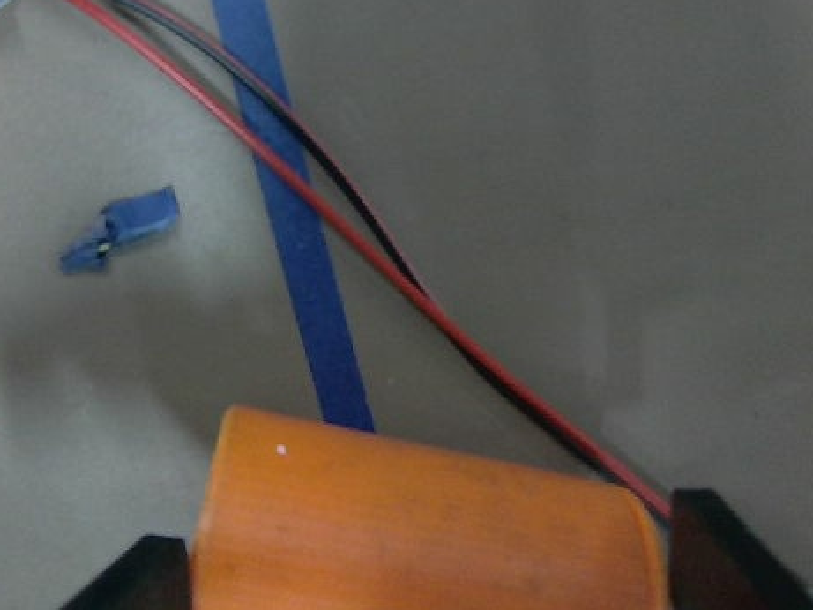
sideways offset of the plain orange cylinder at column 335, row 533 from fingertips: Left 0.6 in.
